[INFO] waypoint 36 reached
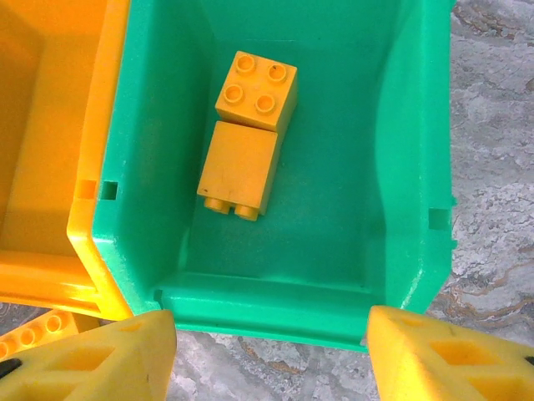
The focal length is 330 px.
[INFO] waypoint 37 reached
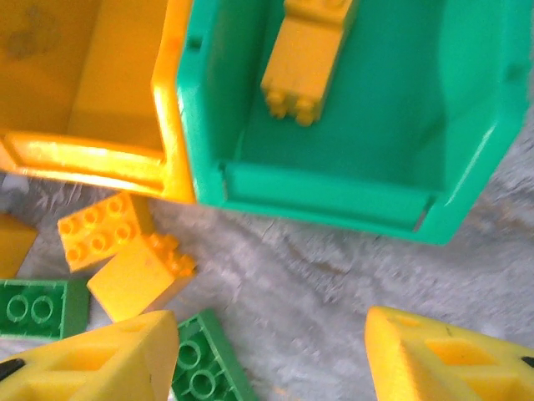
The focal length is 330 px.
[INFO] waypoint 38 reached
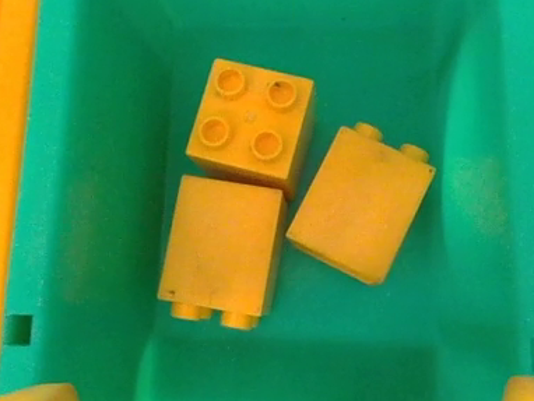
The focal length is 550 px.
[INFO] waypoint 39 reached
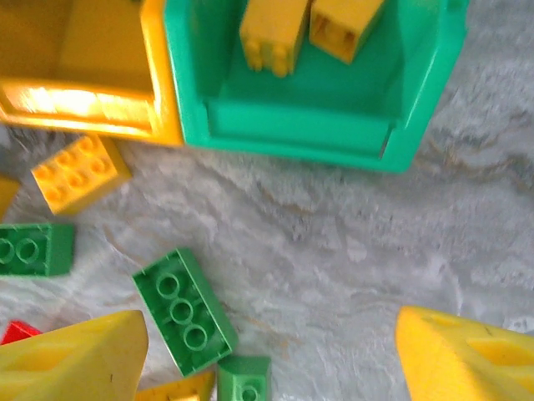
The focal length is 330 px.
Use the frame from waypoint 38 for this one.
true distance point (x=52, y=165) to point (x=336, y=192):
79 mm
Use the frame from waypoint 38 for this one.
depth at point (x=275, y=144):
161 mm
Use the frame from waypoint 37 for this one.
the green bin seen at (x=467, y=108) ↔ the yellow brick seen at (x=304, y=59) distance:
78 mm
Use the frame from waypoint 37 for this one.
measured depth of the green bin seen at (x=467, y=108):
128 mm
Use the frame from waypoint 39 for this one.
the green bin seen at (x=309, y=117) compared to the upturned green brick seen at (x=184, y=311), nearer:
the green bin
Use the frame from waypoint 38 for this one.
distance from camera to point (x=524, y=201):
115 mm
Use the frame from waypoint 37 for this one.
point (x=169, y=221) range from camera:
200 mm
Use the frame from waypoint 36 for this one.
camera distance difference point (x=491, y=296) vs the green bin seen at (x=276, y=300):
31 mm
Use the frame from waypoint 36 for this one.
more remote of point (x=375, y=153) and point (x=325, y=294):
point (x=375, y=153)
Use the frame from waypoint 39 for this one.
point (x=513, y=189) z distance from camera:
190 mm
